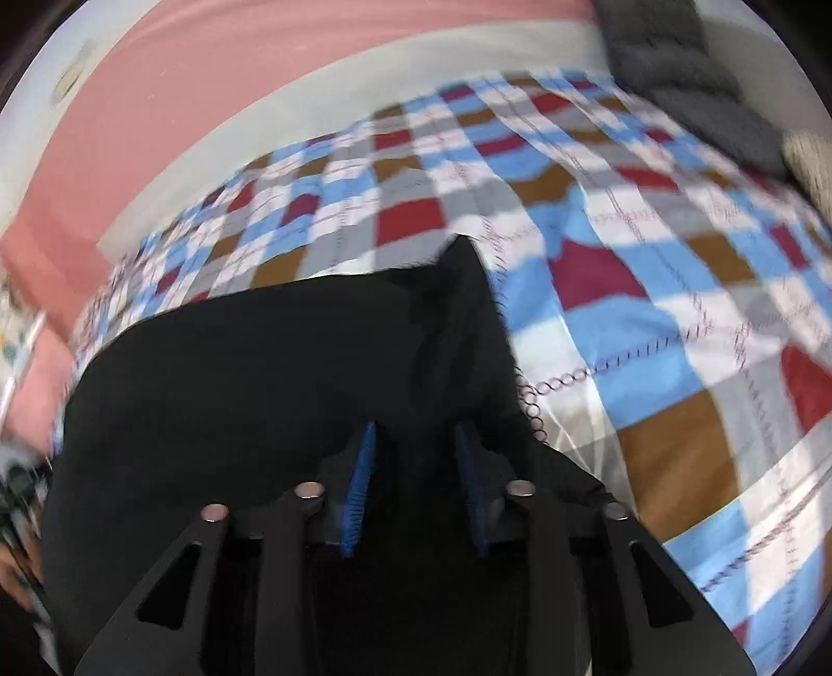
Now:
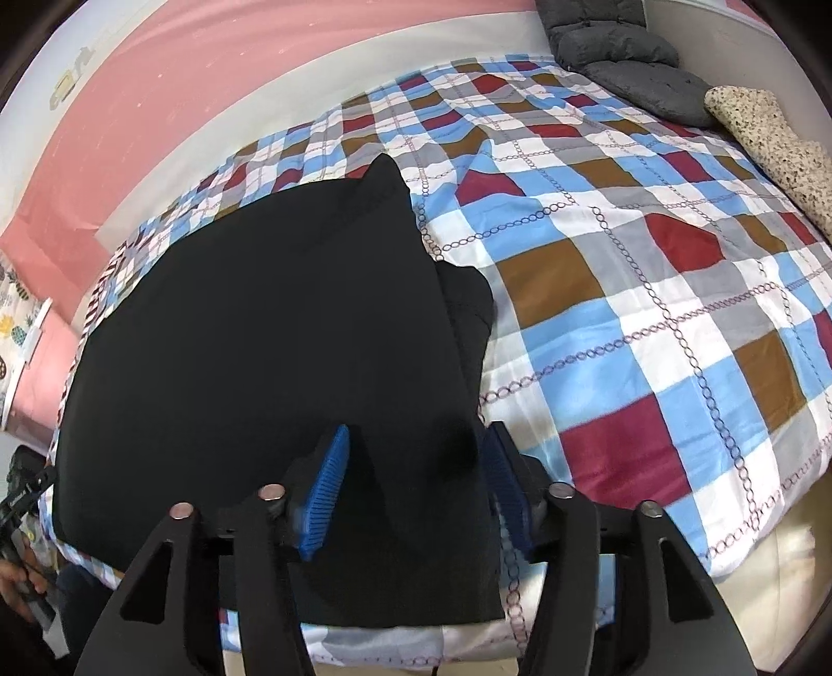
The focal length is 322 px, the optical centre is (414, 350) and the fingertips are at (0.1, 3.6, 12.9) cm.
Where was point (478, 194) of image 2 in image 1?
[587, 292]
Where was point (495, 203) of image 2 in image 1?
[614, 314]
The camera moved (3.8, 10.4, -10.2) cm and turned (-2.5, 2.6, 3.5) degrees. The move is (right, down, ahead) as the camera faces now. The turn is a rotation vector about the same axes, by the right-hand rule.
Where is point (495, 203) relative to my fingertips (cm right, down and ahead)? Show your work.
Match in image 1: (614, 314)
Lens distortion: too large to triangulate
Estimated depth ≈ 28.2 cm
Right of the camera ≈ 7.9 cm
Down from the camera ≈ -14.3 cm
Offset = (right, down, depth) - fingertips = (7.9, -14.3, 28.2) - (0.1, 3.6, 12.9) = (7.8, -17.9, 15.3) cm
Between the fingers? no
